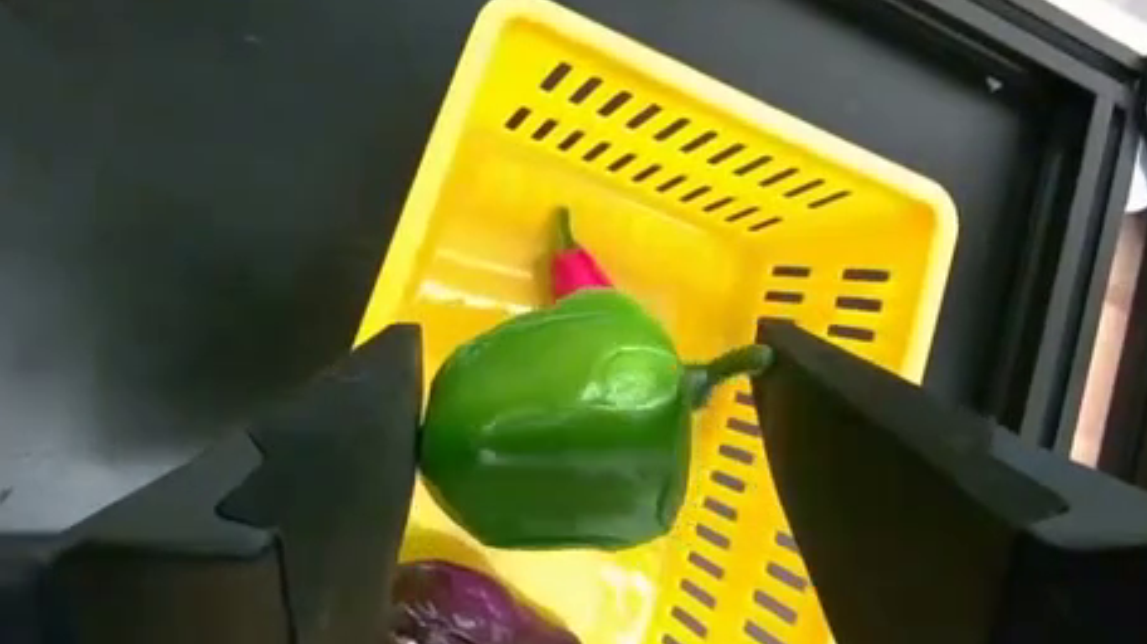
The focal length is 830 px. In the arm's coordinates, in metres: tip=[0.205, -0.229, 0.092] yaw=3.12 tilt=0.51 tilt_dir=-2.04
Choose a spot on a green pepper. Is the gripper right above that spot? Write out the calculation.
Green pepper: pixel (567, 396)
Spot straight below the gripper: (610, 367)
Offset right in the image: about -0.008 m
Offset up in the image: about -0.003 m
Image right, in the arm's axes = (cos(yaw), sin(yaw)) = (cos(3.12), sin(3.12)) = (-1.000, 0.022)
Image up, in the arm's axes = (-sin(yaw), cos(yaw)) = (-0.022, -1.000)
Move = offset right * image right + offset up * image up = -0.008 * (-1.000, 0.022) + (-0.003) * (-0.022, -1.000) = (0.008, 0.003) m
Target = tip + move = (0.205, -0.229) + (0.008, 0.003) = (0.213, -0.226) m
Distance to move = sqrt(0.008^2 + 0.003^2) = 0.009 m
Lined up (within 0.02 m)? 0.009 < 0.02, so yes
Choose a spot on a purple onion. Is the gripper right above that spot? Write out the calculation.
Purple onion: pixel (466, 640)
Spot straight below the gripper: (610, 367)
Offset right in the image: about -0.005 m
Offset up in the image: about -0.068 m
Image right, in the arm's axes = (cos(yaw), sin(yaw)) = (cos(3.12), sin(3.12)) = (-1.000, 0.022)
Image up, in the arm's axes = (-sin(yaw), cos(yaw)) = (-0.022, -1.000)
Move = offset right * image right + offset up * image up = -0.005 * (-1.000, 0.022) + (-0.068) * (-0.022, -1.000) = (0.006, 0.068) m
Target = tip + move = (0.205, -0.229) + (0.006, 0.068) = (0.211, -0.161) m
Distance to move = sqrt(0.006^2 + 0.068^2) = 0.068 m
Lined up (within 0.02 m)? 0.068 >= 0.02, so no
